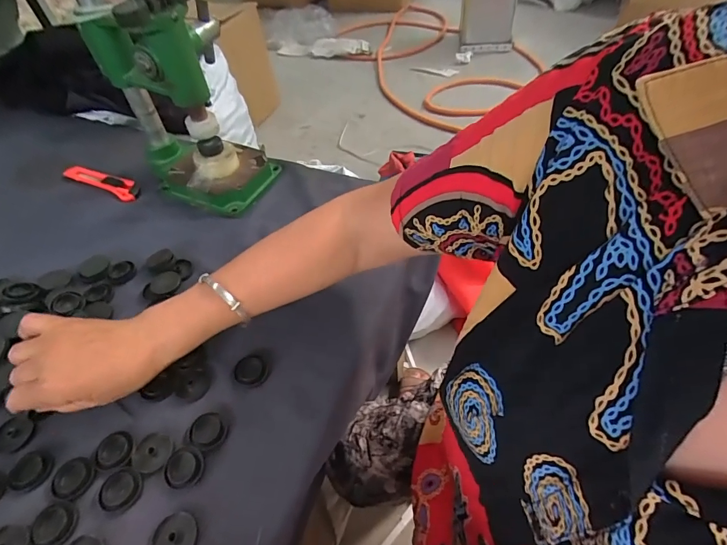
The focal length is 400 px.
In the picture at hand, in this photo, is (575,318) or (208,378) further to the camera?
(208,378)

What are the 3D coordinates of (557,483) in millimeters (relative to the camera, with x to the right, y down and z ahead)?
(110, 120, 229)

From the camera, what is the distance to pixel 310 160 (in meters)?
1.457

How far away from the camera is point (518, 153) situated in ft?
0.793

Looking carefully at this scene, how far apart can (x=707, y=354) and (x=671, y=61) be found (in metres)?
0.129

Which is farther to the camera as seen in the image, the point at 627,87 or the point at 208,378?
the point at 208,378

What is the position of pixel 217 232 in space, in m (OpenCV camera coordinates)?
(-0.187, -0.051, 0.515)

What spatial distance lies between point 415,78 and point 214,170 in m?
1.738

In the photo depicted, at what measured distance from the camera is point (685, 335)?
0.517 ft

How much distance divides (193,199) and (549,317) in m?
0.499

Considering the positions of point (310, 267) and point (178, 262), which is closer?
point (310, 267)

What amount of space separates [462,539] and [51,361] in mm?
375

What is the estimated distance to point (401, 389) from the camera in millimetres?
845

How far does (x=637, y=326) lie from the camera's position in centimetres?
18.1

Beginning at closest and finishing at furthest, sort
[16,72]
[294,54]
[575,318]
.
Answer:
[575,318]
[16,72]
[294,54]

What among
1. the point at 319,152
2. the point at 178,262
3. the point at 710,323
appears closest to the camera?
the point at 710,323

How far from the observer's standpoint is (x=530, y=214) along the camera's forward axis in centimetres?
23.5

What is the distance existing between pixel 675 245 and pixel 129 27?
51.3 centimetres

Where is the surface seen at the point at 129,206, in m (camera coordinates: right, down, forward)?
(-0.329, -0.092, 0.566)

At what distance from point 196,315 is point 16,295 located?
0.855 ft

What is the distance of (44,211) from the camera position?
56.8cm

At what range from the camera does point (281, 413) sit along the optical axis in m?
0.368

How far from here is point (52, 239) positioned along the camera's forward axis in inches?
20.77
